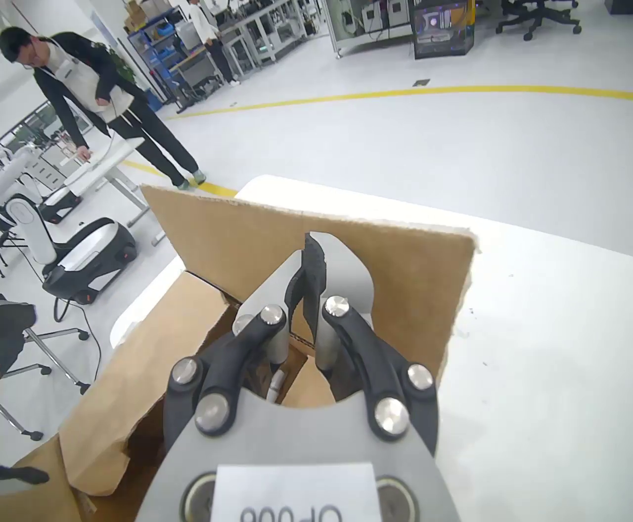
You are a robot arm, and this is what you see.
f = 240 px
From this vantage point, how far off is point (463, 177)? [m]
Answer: 1.19
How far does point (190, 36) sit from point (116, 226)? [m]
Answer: 4.31
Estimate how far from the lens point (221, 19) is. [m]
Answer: 4.00
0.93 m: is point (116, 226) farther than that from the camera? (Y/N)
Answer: Y.
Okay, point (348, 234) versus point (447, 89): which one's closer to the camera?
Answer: point (348, 234)
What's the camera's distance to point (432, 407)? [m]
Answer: 0.06
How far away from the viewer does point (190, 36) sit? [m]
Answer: 4.03
